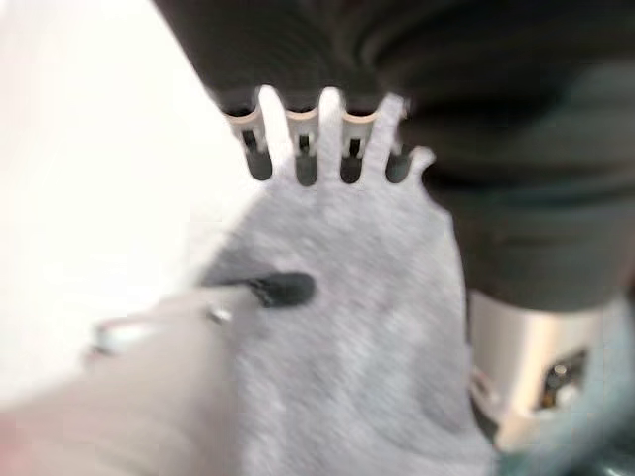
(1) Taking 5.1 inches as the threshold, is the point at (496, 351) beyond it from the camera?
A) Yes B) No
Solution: B
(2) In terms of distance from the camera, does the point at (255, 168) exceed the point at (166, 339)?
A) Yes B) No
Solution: B
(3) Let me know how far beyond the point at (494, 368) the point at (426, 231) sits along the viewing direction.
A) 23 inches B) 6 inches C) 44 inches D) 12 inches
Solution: A
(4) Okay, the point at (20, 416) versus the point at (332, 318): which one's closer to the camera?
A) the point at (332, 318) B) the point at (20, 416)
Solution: B
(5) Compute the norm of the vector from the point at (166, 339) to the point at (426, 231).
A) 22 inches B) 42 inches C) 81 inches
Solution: A
